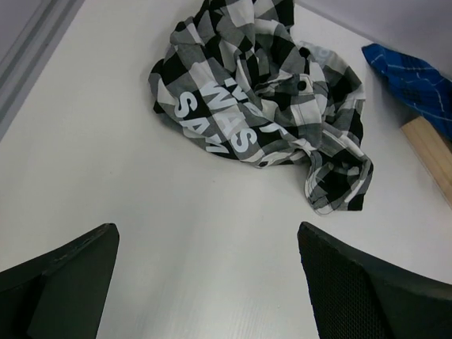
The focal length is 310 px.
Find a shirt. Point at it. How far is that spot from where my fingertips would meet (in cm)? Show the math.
Where the fingertips would meet: at (204, 230), depth ≈ 14.9 cm
Shirt: at (263, 99), depth ≈ 43.7 cm
Ahead = object depth − fingertip depth = 43.7 − 14.9 = 28.8 cm
Right of the fingertips ≈ 8.5 cm
Down from the fingertips ≈ -14.8 cm
Distance = √(ahead² + right² + down²) = √(28.8² + 8.5² + (-14.8)²) = 33.5 cm
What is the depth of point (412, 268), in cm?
47.5
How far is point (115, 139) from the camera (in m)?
0.413
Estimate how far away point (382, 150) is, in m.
0.528
